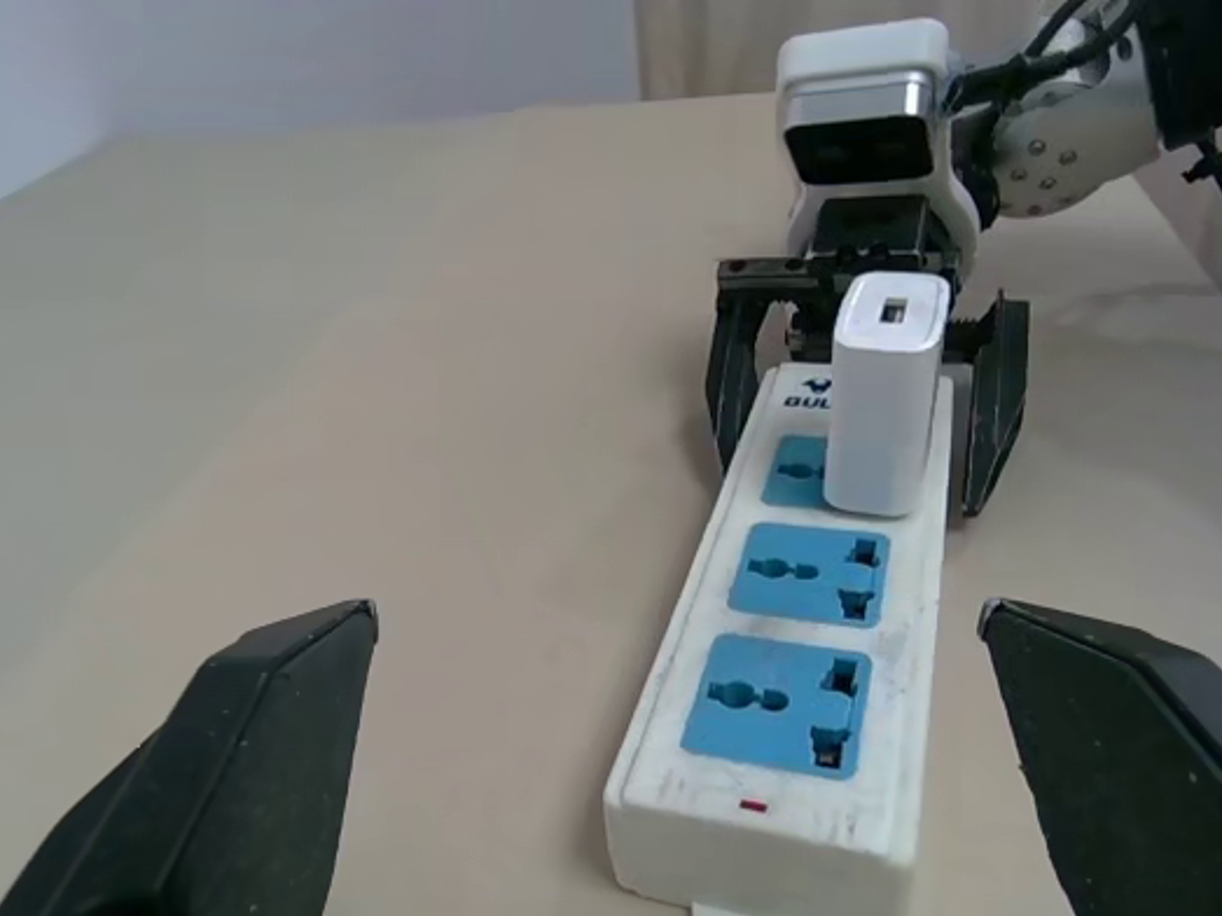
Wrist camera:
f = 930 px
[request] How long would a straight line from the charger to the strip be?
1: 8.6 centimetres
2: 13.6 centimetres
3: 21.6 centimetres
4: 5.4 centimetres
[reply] 1: 8.6 centimetres
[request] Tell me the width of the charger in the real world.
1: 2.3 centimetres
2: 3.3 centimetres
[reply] 1: 2.3 centimetres
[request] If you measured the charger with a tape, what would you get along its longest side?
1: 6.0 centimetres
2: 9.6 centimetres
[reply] 1: 6.0 centimetres
